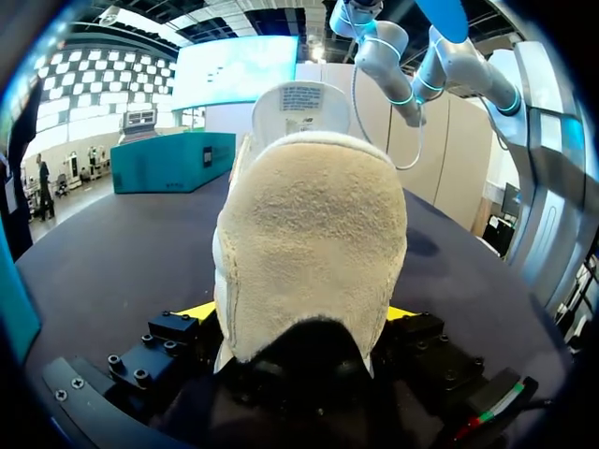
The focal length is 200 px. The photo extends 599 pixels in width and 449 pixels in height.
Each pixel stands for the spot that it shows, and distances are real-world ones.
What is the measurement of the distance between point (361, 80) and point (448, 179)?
159.4cm

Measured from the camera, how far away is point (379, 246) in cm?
6.1

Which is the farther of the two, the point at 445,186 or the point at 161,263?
the point at 445,186

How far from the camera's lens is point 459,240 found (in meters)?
0.279

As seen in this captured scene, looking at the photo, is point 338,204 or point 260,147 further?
point 260,147

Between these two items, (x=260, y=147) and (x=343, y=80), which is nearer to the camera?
(x=260, y=147)

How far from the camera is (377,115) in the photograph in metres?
1.790

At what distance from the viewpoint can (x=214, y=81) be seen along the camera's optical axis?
114.7 centimetres

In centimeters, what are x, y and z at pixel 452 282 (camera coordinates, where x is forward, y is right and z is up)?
(17.6, 18.4, -6.3)

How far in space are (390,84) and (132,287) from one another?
0.654 metres

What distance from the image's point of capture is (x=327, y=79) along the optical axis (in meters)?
1.746

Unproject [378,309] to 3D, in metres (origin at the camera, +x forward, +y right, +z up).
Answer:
(0.063, 0.029, -0.029)

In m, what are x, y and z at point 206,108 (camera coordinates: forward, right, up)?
(2.133, -1.245, 1.642)

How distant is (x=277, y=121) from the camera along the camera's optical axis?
0.412ft

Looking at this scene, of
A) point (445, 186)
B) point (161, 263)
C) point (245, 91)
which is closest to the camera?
point (161, 263)

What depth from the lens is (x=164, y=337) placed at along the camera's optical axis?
5.8 cm

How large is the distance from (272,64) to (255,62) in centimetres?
14.4

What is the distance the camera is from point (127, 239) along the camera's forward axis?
0.201 meters

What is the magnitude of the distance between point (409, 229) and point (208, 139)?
1.683ft

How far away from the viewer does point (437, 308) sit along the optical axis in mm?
142

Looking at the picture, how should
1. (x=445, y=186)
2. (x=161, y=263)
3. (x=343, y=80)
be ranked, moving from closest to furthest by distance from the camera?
(x=161, y=263)
(x=343, y=80)
(x=445, y=186)

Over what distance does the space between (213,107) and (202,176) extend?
2410 millimetres

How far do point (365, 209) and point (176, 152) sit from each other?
0.448 meters
